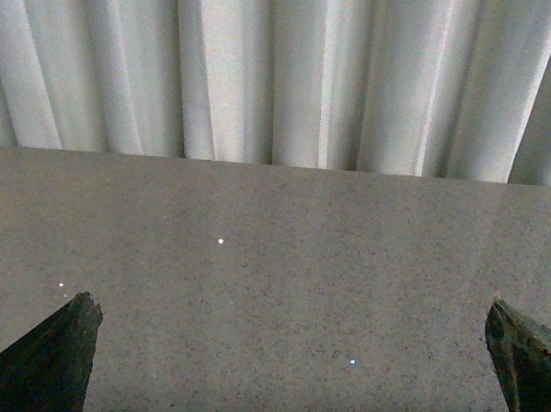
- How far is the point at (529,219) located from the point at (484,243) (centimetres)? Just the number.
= 9.2
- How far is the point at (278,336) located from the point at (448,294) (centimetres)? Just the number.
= 17.5
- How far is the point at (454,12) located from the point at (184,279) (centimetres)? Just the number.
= 45.1
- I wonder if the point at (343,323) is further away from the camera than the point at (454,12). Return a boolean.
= false
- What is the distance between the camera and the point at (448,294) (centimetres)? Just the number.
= 47.2
